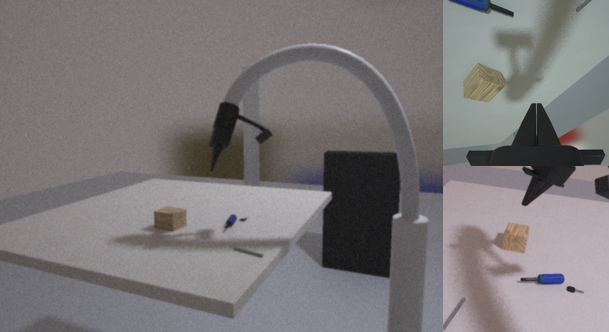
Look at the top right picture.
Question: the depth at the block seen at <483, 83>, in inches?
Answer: 11.3 in

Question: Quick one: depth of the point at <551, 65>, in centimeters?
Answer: 37.7 cm

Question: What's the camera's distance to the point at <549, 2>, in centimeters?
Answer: 24.5 cm

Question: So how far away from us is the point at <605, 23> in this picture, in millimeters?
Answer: 310 mm

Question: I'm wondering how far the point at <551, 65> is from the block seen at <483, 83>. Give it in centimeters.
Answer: 19.3 cm

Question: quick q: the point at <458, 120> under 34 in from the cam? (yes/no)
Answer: yes

